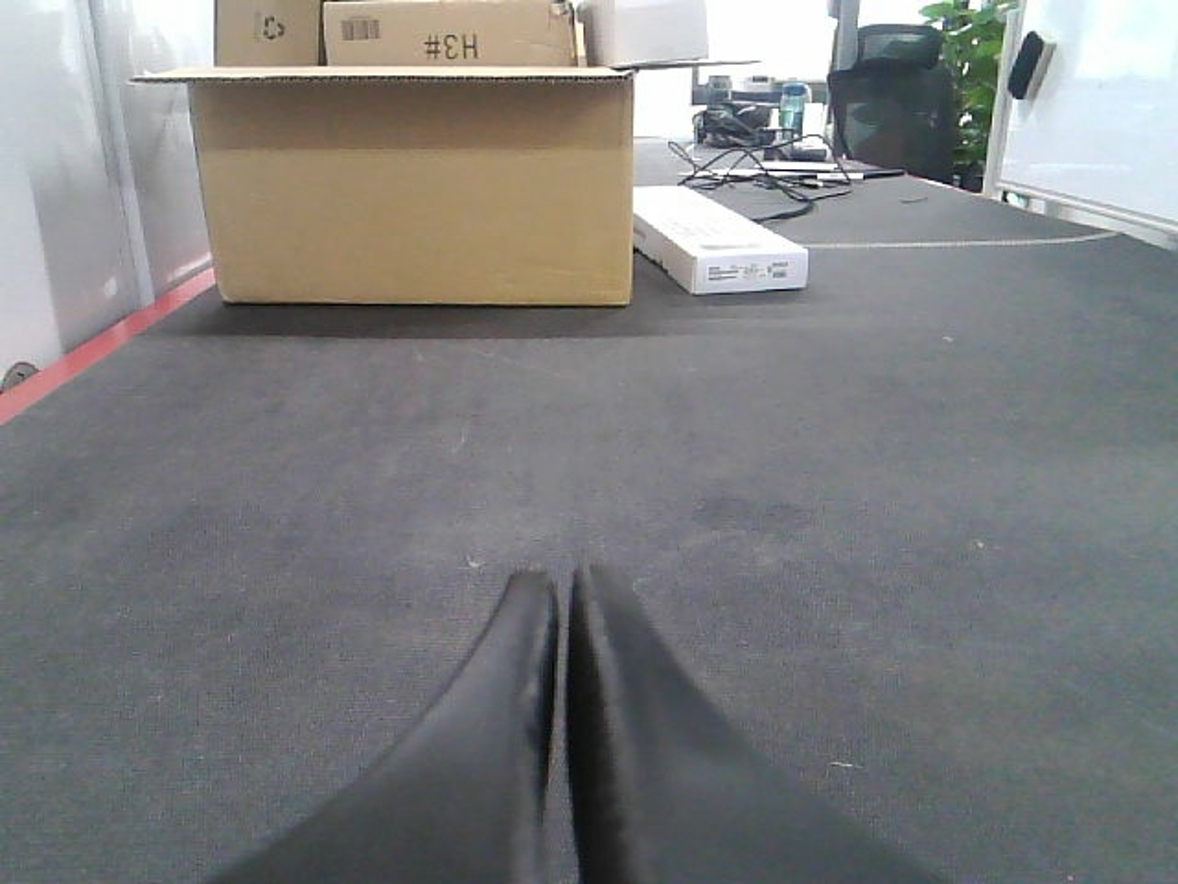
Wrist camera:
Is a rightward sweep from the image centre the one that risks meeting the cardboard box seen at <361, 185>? no
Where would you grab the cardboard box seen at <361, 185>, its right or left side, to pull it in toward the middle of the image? right
